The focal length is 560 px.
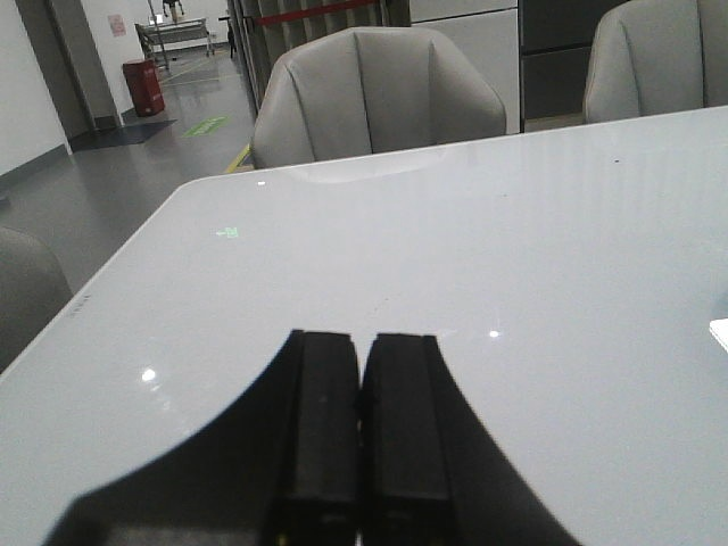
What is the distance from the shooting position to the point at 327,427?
0.279ft

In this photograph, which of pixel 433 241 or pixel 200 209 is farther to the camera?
pixel 200 209

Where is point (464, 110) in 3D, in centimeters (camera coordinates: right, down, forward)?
(18.9, -25.9, 105.7)

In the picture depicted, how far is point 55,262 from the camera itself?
76.6cm

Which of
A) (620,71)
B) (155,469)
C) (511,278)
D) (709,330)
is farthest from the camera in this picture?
(620,71)

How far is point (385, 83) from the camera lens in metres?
1.12

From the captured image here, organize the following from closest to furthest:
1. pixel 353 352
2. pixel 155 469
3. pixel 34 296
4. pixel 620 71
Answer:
pixel 155 469
pixel 353 352
pixel 34 296
pixel 620 71

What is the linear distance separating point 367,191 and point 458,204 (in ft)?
0.47

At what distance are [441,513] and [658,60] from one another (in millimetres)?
1109

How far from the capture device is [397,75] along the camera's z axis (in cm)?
111.5

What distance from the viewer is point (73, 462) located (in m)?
0.37

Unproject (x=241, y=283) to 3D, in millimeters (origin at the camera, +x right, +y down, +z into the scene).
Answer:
(-125, 37, 566)

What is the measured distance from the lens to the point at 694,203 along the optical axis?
1.853 ft

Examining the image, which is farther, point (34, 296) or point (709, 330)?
point (34, 296)

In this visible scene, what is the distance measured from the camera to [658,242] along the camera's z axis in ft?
1.65

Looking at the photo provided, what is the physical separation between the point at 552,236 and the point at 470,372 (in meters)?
0.22

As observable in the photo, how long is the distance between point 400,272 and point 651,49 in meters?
0.75

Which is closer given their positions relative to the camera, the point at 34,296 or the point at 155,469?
the point at 155,469

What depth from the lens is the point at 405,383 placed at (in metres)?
0.10

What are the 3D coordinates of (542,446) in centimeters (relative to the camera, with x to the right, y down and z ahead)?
(10.0, 11.3, 31.8)

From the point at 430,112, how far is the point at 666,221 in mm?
640

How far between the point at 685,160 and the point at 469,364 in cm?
45.4

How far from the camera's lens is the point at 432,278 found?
513mm
